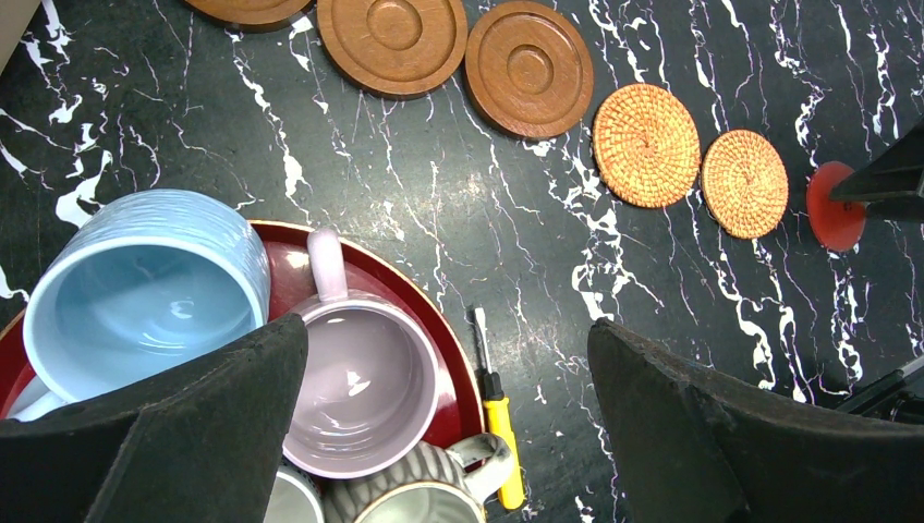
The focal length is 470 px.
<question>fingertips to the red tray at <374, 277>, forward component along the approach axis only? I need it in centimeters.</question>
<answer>Something like 11.5 cm.</answer>
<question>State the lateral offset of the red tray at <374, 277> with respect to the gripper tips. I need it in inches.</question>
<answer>Should be 2.0 in left.</answer>
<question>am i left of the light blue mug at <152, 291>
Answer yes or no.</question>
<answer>no</answer>
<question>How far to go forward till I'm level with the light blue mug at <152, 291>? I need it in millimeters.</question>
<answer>82 mm forward.</answer>
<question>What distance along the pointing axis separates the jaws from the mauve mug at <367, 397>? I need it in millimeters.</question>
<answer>Still 39 mm.</answer>
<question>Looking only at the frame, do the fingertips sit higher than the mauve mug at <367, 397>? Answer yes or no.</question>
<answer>Yes.</answer>
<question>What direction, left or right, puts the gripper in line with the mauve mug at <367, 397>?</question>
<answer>Left, as far as I can tell.</answer>
